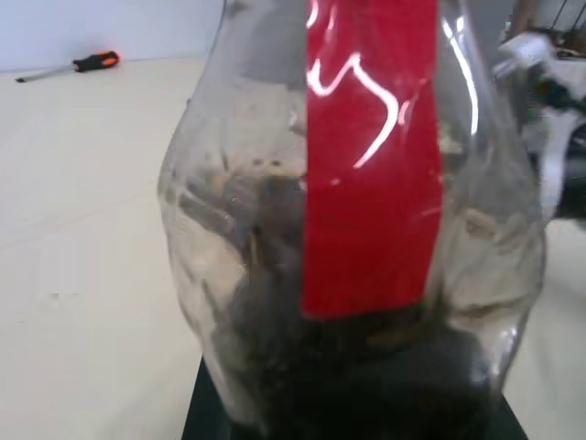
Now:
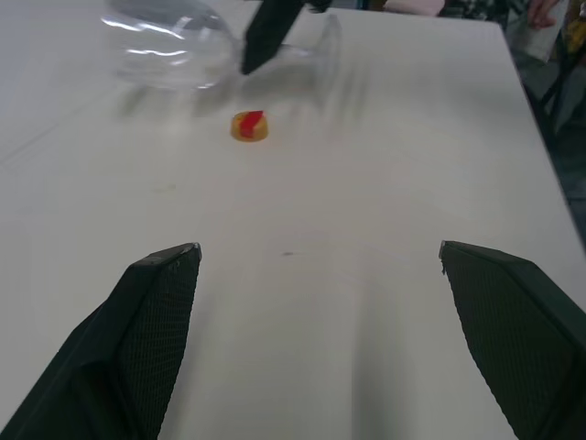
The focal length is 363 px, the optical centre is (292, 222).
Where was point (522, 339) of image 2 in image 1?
on the gripper
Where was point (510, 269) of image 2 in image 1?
on the gripper
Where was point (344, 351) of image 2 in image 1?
out of view
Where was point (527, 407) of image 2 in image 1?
on the gripper
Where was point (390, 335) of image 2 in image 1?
out of view
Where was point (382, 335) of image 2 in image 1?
out of view
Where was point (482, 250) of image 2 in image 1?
on the gripper
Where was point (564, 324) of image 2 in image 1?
on the gripper
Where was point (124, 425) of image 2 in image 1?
on the gripper
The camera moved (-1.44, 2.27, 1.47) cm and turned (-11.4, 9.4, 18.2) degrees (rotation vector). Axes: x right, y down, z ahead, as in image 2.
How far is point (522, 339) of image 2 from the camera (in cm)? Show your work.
Match in image 1: it moves with the camera, so can't triangulate
Depth ~ 6.8 cm
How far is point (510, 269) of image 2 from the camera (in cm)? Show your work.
Match in image 1: it moves with the camera, so can't triangulate
Depth ~ 7.3 cm
